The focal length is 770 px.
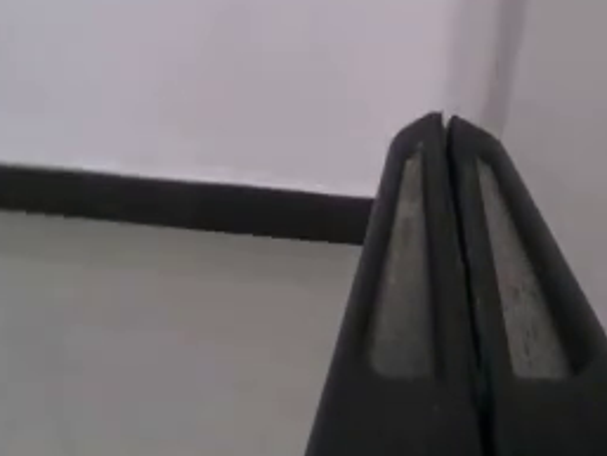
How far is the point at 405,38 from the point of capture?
83.9cm

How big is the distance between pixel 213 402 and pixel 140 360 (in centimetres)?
10.3

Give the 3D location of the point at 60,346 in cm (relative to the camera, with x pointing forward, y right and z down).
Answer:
(92.6, -27.7, 13.4)

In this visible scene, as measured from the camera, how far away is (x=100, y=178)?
100.6cm

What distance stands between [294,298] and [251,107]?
238 millimetres

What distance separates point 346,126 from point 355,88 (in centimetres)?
5.4

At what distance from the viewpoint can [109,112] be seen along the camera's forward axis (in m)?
0.955

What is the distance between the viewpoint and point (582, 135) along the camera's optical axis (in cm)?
55.5

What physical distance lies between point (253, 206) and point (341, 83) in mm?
210

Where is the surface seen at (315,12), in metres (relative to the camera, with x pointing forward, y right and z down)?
(0.835, 0.014, -0.237)

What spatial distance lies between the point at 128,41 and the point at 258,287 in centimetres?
33.0

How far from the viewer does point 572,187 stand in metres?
0.589

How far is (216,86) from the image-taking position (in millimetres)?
912

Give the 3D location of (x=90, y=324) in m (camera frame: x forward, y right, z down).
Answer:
(0.944, -0.247, 0.112)

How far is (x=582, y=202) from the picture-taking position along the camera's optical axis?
23.49 inches

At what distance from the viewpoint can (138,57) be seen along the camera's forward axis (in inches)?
35.47

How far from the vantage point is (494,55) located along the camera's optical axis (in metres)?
0.518
